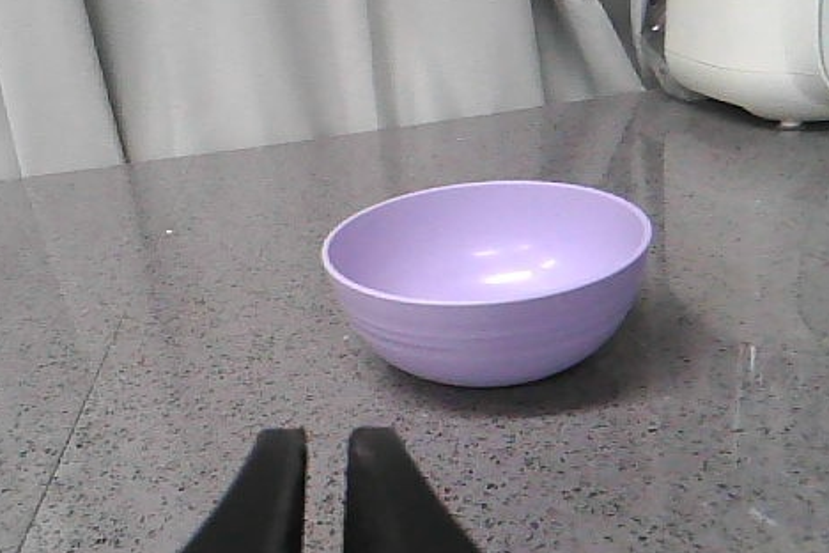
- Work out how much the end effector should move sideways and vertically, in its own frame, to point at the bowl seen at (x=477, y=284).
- Right 74 millimetres; down 82 millimetres.
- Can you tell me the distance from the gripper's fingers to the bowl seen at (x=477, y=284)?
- 302 millimetres.
